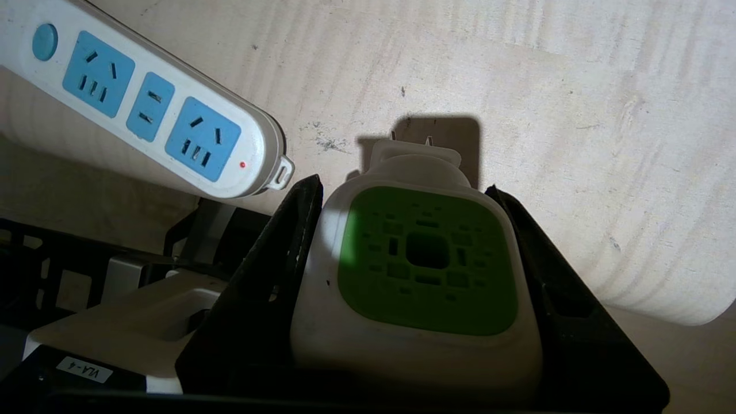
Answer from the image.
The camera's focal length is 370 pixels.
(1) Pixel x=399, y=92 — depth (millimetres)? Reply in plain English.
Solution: The depth is 214 millimeters.
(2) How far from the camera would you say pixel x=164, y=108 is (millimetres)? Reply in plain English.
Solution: The camera is 200 millimeters from pixel x=164, y=108.
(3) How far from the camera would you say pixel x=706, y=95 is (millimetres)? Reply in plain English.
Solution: Somewhere near 190 millimeters.
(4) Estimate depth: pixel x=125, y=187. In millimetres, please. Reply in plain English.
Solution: Close to 1038 millimeters.
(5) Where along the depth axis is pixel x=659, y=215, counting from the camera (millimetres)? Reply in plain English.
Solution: 201 millimeters, roughly.
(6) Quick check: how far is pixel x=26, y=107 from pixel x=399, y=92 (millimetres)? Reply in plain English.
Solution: Around 248 millimeters.
